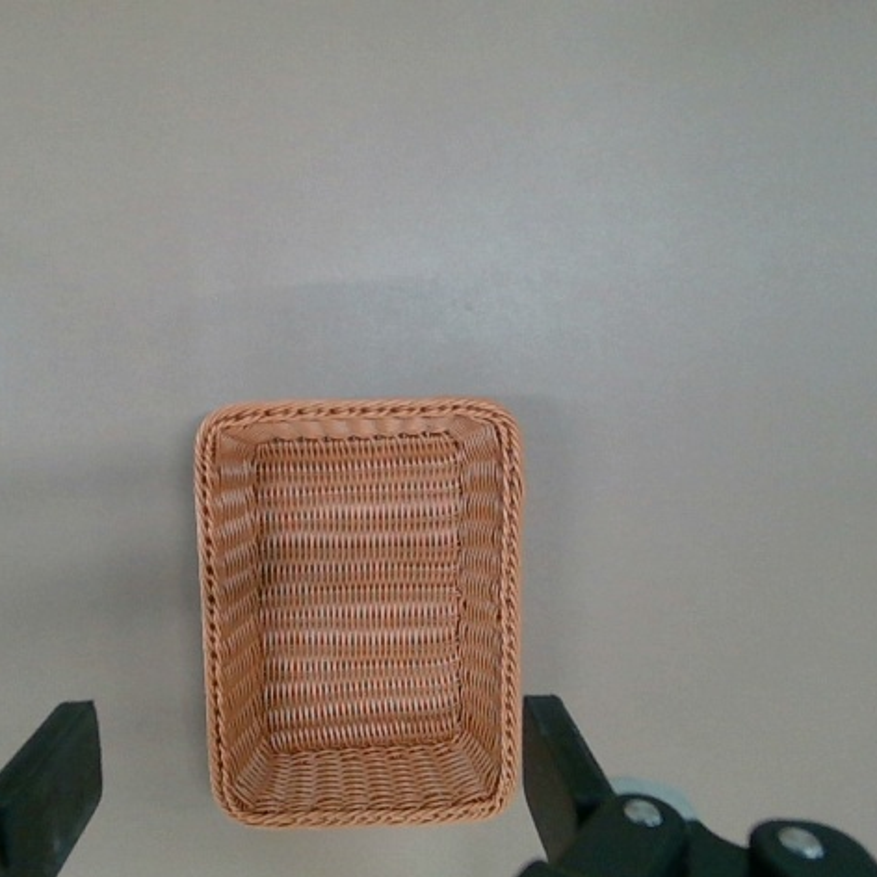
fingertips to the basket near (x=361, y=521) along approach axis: 43.1 cm
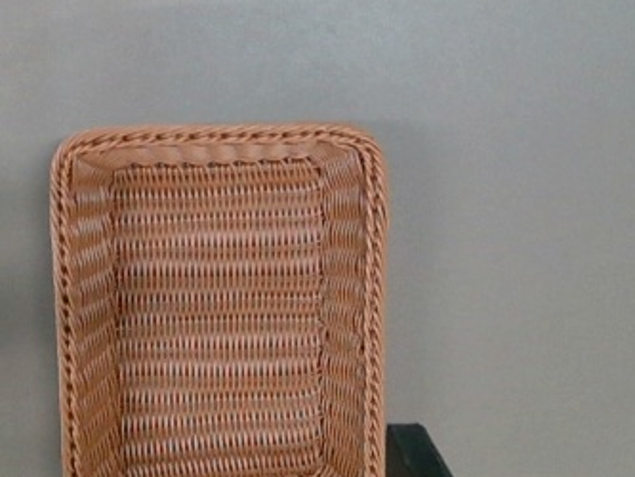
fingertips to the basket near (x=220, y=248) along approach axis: 43.1 cm
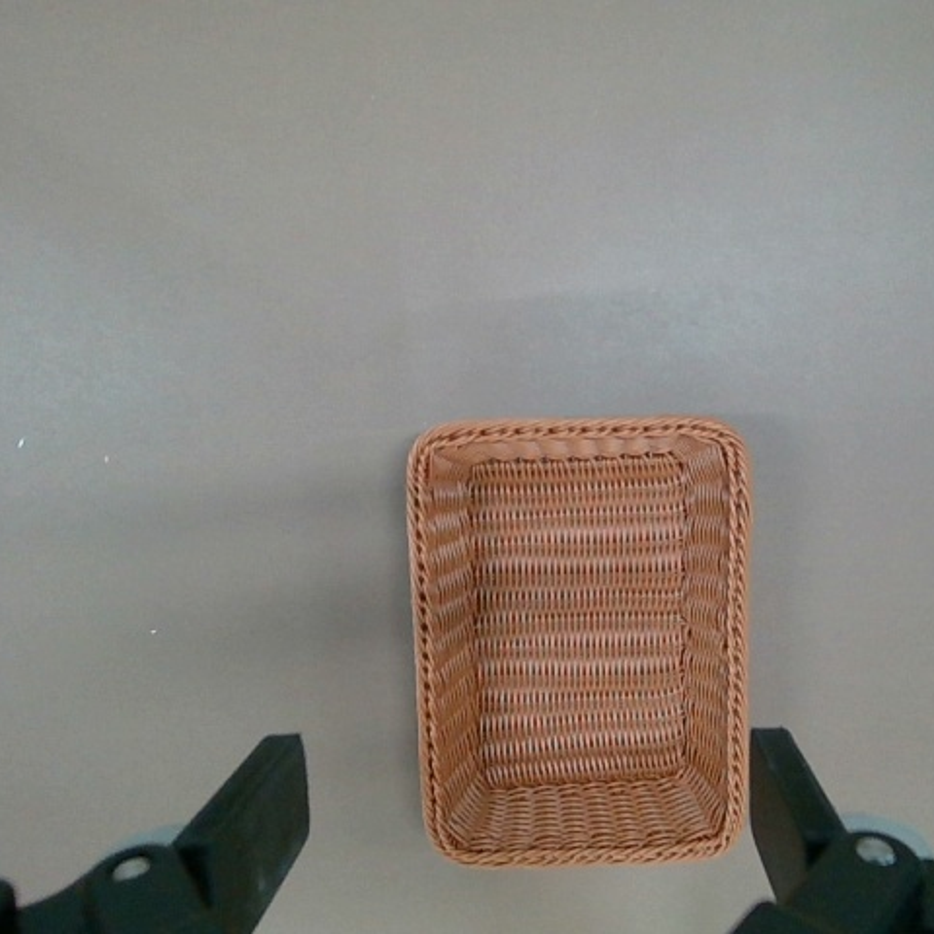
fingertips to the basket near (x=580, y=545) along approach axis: 43.1 cm
